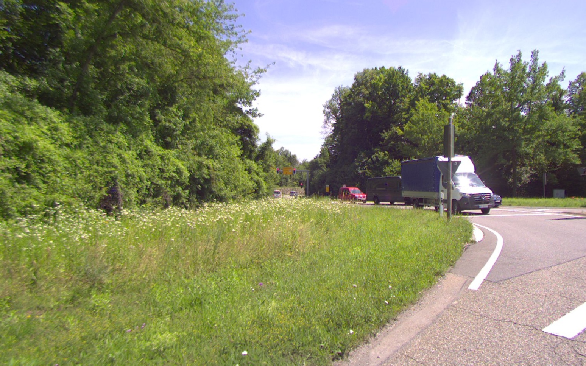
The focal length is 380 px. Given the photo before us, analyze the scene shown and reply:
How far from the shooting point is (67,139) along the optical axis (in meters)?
10.6

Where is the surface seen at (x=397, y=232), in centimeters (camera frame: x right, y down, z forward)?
(321, 146, 1147)

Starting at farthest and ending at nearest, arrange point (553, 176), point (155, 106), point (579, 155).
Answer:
point (579, 155) > point (553, 176) > point (155, 106)

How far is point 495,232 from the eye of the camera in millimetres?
11112

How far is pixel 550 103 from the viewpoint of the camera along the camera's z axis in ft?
144

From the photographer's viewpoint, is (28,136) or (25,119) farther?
(25,119)

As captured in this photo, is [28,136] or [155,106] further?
[155,106]

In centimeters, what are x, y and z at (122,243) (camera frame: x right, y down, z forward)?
(-306, 105, 681)

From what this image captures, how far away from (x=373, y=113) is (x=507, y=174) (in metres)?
29.2

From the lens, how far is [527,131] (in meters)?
46.5

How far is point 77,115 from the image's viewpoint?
11.7m

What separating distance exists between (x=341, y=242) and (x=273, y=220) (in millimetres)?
1913

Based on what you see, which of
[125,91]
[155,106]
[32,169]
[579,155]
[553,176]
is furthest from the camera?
[579,155]

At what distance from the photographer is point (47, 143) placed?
9111mm

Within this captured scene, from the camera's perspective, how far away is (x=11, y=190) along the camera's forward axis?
789cm

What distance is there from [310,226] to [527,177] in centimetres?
4685

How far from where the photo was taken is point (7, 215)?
7.84 meters

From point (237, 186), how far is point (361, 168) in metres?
44.7

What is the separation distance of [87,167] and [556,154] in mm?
43693

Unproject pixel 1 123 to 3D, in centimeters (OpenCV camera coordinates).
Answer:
(-657, -129, 865)

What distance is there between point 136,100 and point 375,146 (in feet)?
184

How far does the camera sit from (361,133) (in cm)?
7048

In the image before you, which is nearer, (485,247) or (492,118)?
(485,247)
